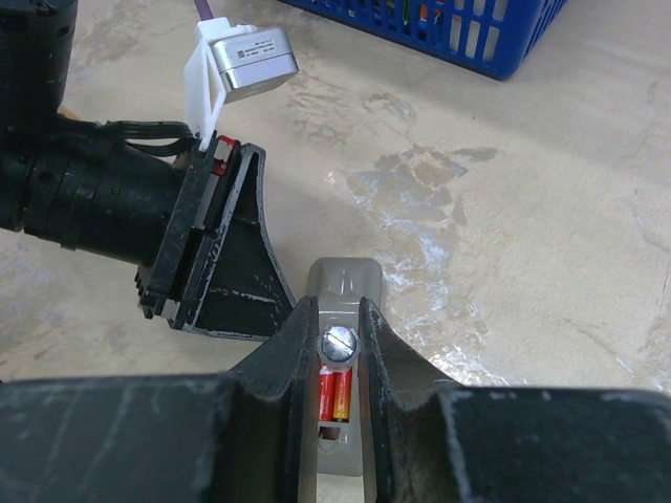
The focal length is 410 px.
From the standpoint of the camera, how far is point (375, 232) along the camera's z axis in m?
0.301

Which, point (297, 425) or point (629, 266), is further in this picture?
point (629, 266)

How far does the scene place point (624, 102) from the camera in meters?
0.313

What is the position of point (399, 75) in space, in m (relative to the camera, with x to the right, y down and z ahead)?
(0.049, -0.159, 0.359)

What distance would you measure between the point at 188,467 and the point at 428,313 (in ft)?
0.822

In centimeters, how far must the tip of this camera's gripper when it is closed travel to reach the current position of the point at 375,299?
11.7

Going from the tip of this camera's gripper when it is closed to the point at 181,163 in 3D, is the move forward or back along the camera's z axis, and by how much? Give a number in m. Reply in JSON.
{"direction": "forward", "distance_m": 0.053}

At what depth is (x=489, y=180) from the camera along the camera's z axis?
30.3cm

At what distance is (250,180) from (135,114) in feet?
0.844

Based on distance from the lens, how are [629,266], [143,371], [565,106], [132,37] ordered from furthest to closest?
[132,37] → [565,106] → [143,371] → [629,266]

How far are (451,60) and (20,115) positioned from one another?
12.54 inches

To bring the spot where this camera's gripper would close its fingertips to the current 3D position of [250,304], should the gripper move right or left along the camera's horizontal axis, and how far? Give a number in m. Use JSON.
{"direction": "left", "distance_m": 0.049}

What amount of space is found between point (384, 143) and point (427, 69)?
0.280 ft

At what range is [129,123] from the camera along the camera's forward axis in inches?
7.26

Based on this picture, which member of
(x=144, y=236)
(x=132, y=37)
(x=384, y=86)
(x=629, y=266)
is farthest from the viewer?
(x=132, y=37)

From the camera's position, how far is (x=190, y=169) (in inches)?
7.43

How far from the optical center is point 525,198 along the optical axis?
0.293m

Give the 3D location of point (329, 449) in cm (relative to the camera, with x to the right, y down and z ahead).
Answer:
(-0.8, 11.1, 23.8)

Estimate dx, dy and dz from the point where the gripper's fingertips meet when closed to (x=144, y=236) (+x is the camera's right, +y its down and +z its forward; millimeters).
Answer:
(-93, -28, 44)

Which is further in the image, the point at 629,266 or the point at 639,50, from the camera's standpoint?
the point at 639,50

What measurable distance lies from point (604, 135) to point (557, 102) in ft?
0.147

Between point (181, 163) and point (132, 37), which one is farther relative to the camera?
point (132, 37)

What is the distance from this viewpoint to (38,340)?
1.013ft

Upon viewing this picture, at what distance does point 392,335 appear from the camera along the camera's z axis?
10.6 cm

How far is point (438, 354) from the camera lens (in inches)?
10.21

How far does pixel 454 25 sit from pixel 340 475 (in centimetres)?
33.1

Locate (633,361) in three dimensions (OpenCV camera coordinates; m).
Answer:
(0.171, 0.061, 0.240)
